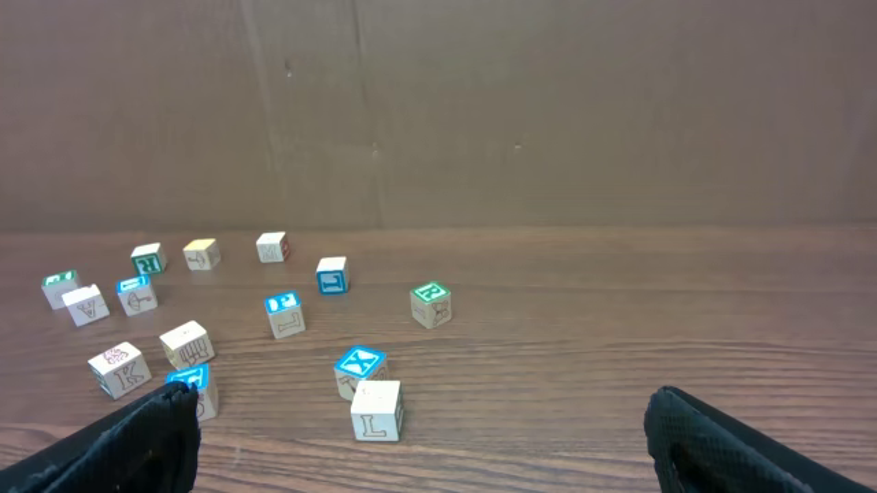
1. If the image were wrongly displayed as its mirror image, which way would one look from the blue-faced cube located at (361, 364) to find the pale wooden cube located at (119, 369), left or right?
right
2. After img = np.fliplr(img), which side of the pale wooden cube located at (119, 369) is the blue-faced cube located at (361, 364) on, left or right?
left
